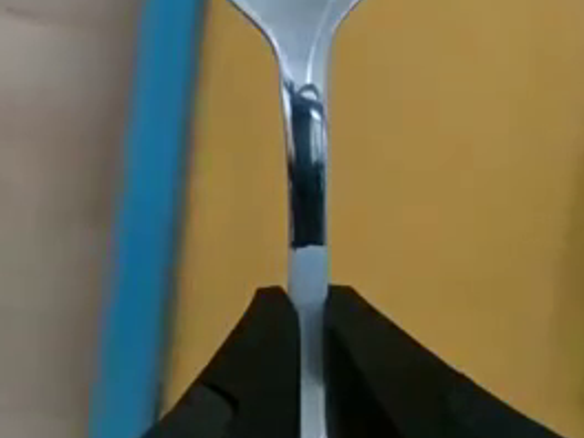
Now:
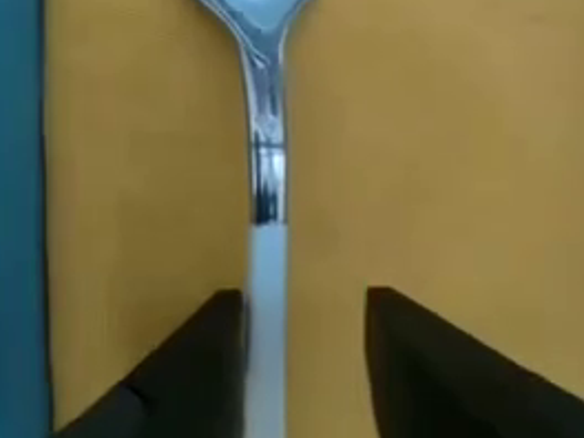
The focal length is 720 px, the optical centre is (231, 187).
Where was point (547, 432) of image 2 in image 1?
on the gripper
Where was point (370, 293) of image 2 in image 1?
on the gripper
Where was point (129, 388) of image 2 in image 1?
on the gripper
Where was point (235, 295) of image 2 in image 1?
on the gripper
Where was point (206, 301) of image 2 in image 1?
on the gripper
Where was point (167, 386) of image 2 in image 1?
on the gripper
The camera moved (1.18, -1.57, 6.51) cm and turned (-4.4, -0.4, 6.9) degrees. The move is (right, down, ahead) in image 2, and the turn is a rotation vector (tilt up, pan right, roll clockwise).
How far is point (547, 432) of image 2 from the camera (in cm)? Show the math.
In image 1: it moves with the camera, so can't triangulate
Depth by eye ≈ 6.3 cm
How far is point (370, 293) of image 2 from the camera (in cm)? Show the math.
In image 1: it moves with the camera, so can't triangulate
Depth by eye ≈ 10.5 cm
